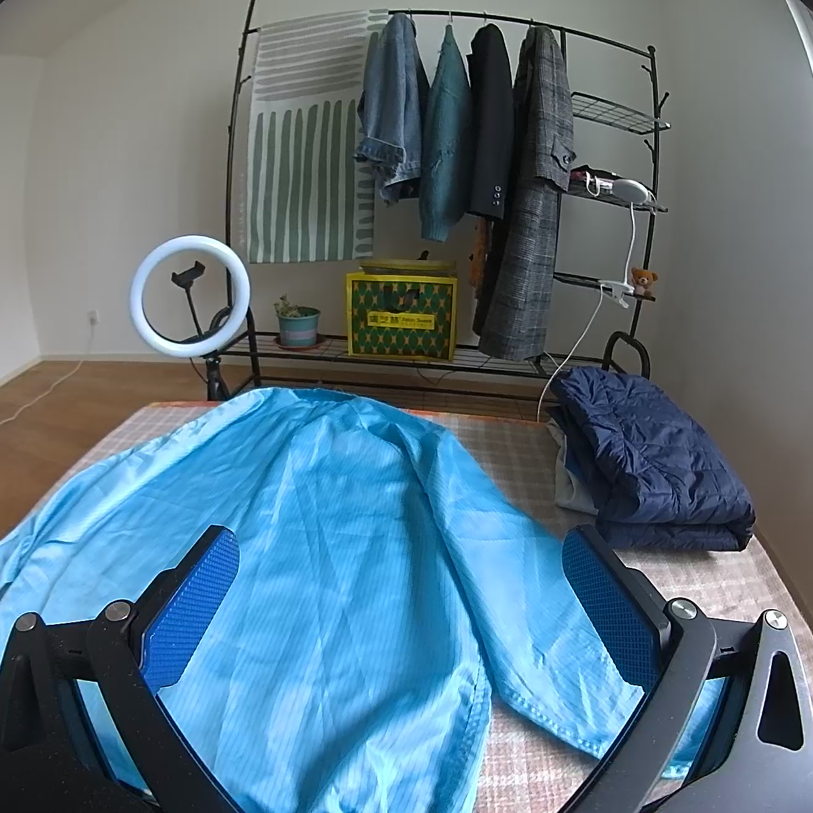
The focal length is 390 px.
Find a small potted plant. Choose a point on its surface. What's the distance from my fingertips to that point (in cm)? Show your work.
Where the fingertips would meet: at (404, 521), depth: about 12.9 cm
Small potted plant: at (299, 323), depth: about 126.0 cm
Ahead = object depth - fingertip depth = 126.0 - 12.9 = 113.1 cm
Right of the fingertips: about -34.9 cm
Down from the fingertips: about -35.1 cm
Straight-line distance = sqrt(ahead^2 + right^2 + down^2) = sqrt(113.1^2 + (-34.9)^2 + (-35.1)^2) = 123.5 cm
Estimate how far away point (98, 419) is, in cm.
131.8
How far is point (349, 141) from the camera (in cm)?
97.0
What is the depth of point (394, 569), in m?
0.391
